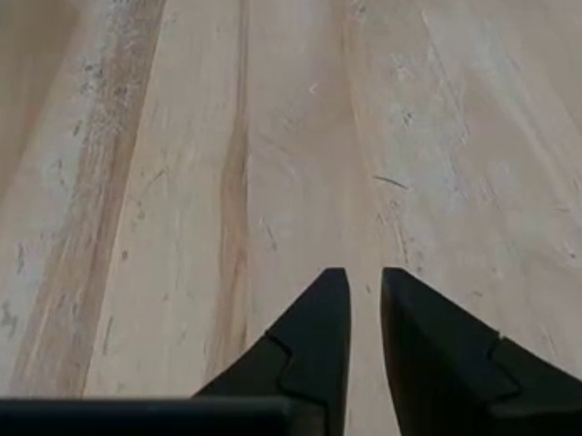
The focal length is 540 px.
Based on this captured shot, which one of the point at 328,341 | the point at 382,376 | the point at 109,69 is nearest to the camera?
the point at 328,341

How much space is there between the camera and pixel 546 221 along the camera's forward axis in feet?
0.639

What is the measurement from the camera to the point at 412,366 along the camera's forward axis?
0.270ft

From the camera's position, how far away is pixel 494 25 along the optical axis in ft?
0.915

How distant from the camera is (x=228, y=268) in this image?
18.8 cm

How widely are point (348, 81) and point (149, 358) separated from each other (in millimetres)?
154

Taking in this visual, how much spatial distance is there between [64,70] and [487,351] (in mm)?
258

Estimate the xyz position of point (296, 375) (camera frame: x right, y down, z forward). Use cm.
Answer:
(0.1, 1.8, 6.4)

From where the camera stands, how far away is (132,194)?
21.2cm

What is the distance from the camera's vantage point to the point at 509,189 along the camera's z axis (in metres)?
0.206

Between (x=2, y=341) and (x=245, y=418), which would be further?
(x=2, y=341)

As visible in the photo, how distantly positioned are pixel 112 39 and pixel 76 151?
86mm

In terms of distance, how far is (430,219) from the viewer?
19.8 centimetres

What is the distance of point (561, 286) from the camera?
17.7 centimetres

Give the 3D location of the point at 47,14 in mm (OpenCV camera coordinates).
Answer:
(-137, -115, 304)

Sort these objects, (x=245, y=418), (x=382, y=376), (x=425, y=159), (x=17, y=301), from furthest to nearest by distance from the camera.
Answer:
1. (x=425, y=159)
2. (x=17, y=301)
3. (x=382, y=376)
4. (x=245, y=418)

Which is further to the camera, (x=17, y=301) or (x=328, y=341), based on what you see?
(x=17, y=301)

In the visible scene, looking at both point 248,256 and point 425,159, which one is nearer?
point 248,256

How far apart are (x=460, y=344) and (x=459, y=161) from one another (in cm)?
15.7

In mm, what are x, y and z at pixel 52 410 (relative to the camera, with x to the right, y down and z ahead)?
(-15, 12, 36)

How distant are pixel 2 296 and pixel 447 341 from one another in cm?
16.3

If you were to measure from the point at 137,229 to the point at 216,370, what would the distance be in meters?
0.064

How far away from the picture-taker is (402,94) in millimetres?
245
